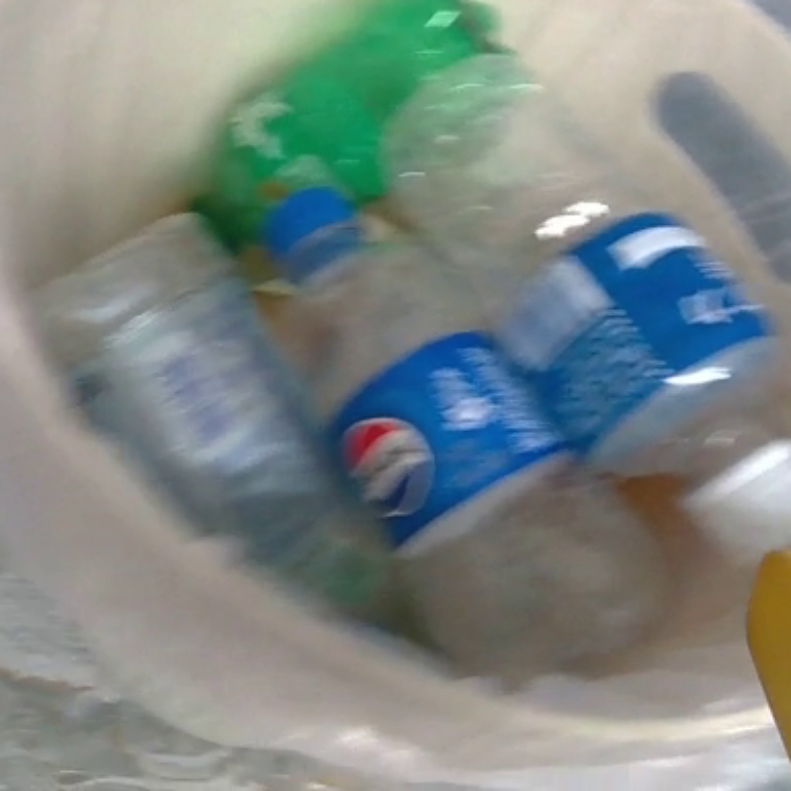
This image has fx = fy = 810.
[request] Give me the range from the camera to the bin @ (76, 54). Report lengths in centimetres.
[reply] 22.8 cm or so.
[request] What would the plastic bottles @ (455, 443) measure tip to tip? Report lengths in centimetres.
[reply] I'd say 15.7 cm.
[request] Please work out how wide the plastic bottles @ (455, 443) is. Report lengths in centimetres.
[reply] About 5.1 cm.
[request] How far off is the plastic bottles @ (455, 443) from whoever took this picture? Report lengths in centimetres.
[reply] Looks like 20.6 cm.
[request] Need depth of the green bottle @ (343, 105) from the camera. Report lengths in centimetres.
[reply] About 28.5 cm from the camera.
